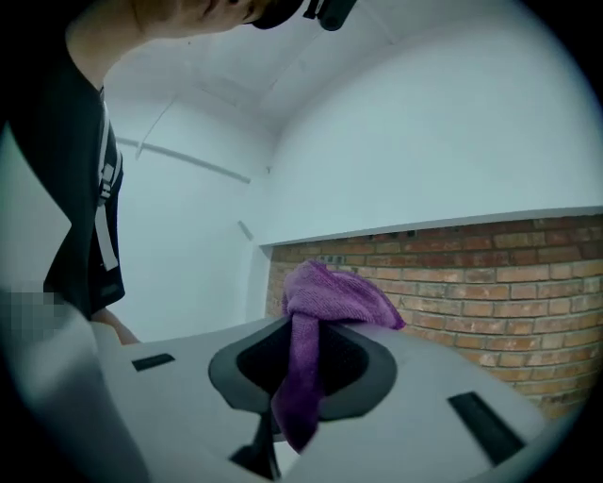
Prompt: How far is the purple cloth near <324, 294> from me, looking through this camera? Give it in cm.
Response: 9.2

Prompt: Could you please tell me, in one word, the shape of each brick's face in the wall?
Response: Rectangular

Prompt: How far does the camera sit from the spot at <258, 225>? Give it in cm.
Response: 147.3

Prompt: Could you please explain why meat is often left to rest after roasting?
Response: Resting lets the juices settle back through the meat, so less is lost when it is carved.

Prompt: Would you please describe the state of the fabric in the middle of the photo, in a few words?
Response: Bunched up and hanging down

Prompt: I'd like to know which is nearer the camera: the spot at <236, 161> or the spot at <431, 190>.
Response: spot at <431, 190>

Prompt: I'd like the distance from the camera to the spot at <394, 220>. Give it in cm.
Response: 46.4

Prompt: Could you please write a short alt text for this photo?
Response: A fisheye view of a gripper with a purple cloth, with a person to the left and a brick wall behind.

